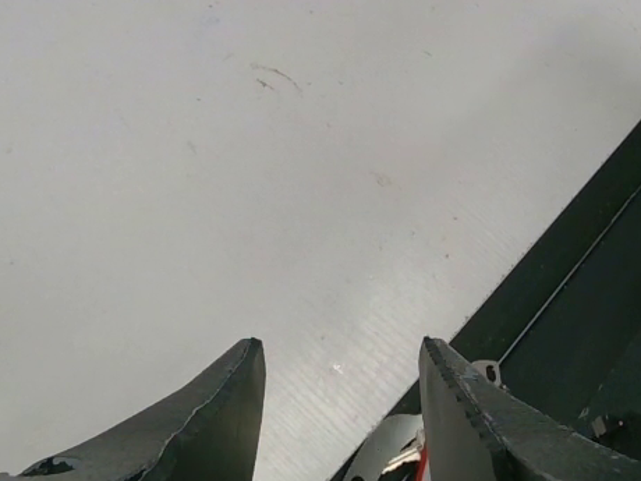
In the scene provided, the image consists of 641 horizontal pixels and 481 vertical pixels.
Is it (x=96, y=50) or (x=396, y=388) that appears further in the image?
(x=96, y=50)

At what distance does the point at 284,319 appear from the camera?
1.307ft

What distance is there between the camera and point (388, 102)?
48.4 centimetres

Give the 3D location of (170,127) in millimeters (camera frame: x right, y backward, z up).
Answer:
(-108, -450, 81)

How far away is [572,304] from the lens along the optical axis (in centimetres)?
43.0

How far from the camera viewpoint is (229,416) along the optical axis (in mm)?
102

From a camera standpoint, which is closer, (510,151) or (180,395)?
(180,395)

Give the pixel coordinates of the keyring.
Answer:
(360, 480)

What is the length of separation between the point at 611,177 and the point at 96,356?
16.14 inches

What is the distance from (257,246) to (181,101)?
0.13 m

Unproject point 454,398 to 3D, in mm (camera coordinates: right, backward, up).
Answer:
(23, -101, -27)

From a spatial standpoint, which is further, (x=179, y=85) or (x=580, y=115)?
(x=580, y=115)

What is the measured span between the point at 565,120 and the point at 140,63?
344 millimetres

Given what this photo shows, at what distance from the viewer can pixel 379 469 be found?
364 mm

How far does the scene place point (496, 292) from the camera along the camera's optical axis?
427 mm

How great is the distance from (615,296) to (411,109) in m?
0.21

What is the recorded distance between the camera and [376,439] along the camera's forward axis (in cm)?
37.2

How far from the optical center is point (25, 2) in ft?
1.58
